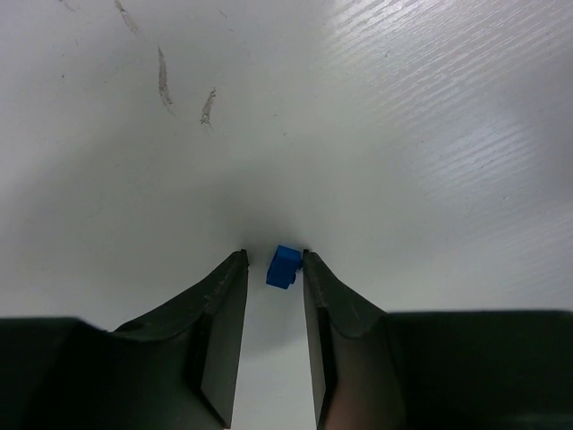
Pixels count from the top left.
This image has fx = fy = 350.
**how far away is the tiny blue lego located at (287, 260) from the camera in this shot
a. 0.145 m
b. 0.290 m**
a. 0.145 m

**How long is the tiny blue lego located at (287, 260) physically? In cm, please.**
1.7 cm.

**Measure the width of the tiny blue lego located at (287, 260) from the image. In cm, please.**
1.1 cm.

